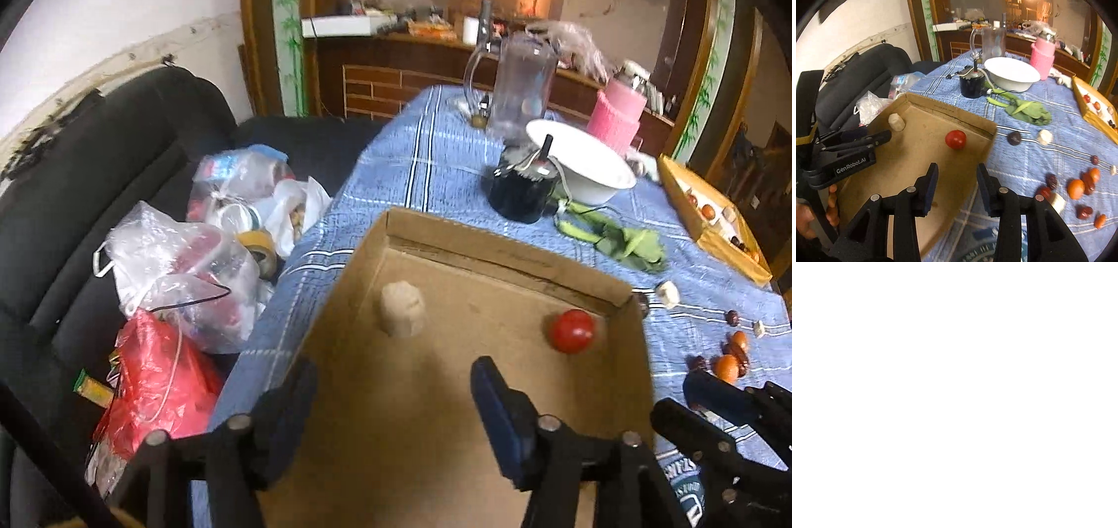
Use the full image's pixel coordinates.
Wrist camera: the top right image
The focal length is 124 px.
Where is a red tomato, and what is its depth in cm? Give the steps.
Position in the image: (955, 139)
Edge pixels: (945, 139), (966, 139)
Size in pixels = 966 − 945 = 21 px
Actual size ≈ 3.2 cm
Depth = focal length × actual size ÷ size in pixels = 124 × 3.2 ÷ 21 = 18.9 cm
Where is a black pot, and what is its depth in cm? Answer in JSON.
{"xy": [972, 86], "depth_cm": 24.5}
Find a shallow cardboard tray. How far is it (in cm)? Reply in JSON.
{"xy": [936, 109], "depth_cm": 23.1}
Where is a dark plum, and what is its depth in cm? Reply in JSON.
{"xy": [1014, 138], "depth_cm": 18.5}
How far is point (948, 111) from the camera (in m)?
0.217
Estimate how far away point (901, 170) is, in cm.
17.7
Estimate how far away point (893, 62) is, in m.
0.777
